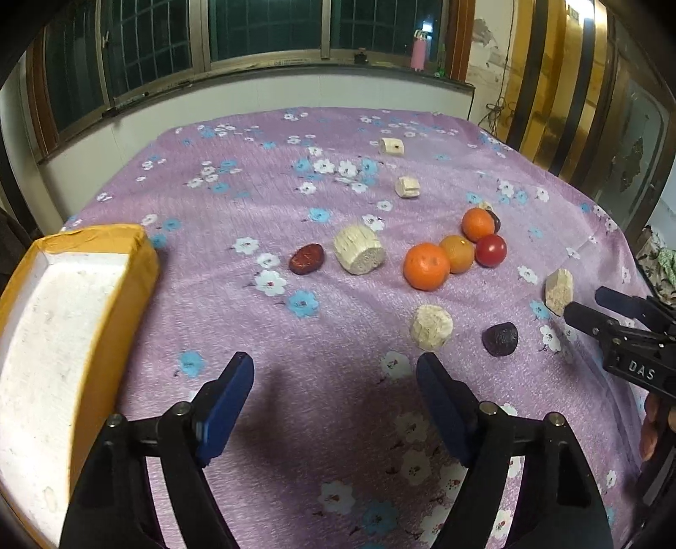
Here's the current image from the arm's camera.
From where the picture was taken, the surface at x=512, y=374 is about 14 centimeters away.
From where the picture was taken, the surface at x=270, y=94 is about 92 centimeters away.
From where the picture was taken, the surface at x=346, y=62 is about 84 centimeters away.
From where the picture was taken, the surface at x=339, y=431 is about 12 centimeters away.
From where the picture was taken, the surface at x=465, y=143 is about 39 centimeters away.
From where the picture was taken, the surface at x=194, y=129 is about 40 centimeters away.
